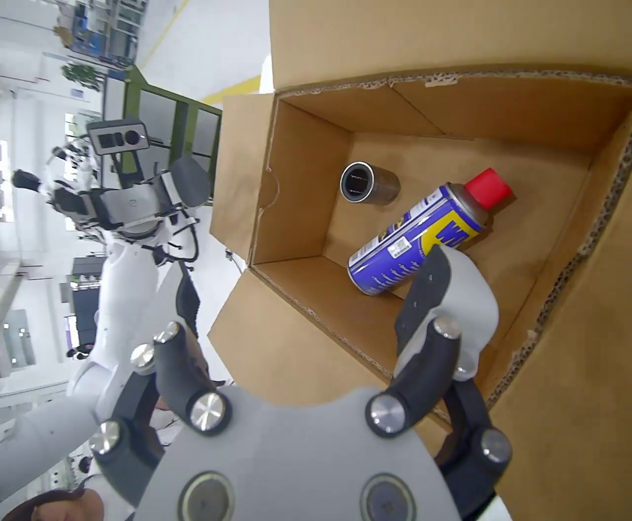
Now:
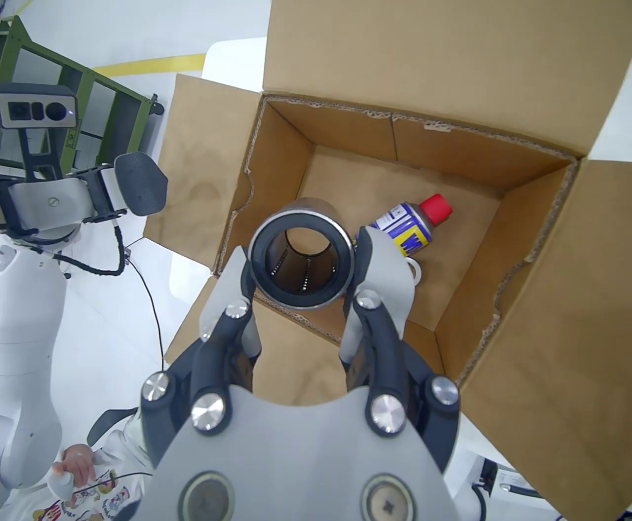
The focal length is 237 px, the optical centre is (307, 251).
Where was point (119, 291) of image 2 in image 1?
[227, 282]
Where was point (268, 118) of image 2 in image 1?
[284, 115]
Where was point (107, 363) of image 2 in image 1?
hidden
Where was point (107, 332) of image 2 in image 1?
hidden
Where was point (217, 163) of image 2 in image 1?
[248, 166]
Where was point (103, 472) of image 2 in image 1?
hidden
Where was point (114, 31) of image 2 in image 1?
[214, 63]
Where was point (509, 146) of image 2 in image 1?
[549, 84]
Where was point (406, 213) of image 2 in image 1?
[441, 196]
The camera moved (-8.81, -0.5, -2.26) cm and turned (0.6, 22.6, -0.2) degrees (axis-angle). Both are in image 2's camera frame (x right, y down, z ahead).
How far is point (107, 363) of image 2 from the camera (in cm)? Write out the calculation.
In image 1: hidden, so can't triangulate
Depth ~ 173.1 cm
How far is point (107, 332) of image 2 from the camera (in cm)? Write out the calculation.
In image 1: hidden, so can't triangulate
Depth ~ 173.6 cm
